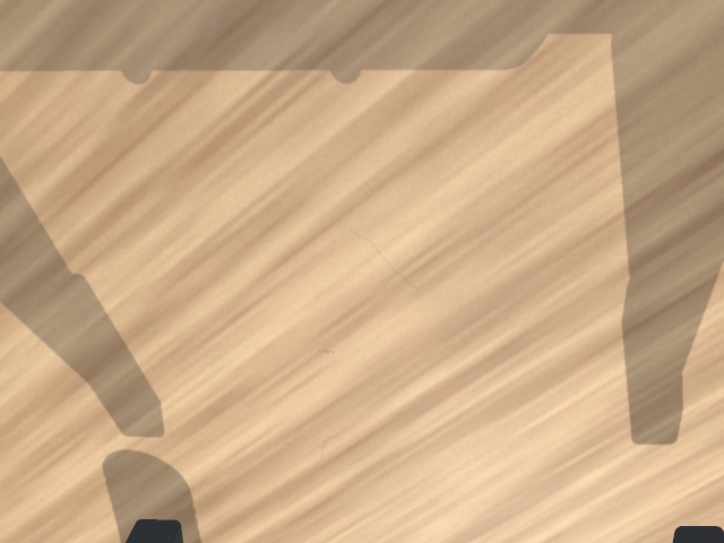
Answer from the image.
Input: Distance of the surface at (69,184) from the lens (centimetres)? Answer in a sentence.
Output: It's roughly 13.7 cm from the lens.
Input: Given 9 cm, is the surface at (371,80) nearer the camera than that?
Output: No.
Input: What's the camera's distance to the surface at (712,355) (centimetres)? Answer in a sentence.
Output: Its depth is about 14.6 cm.
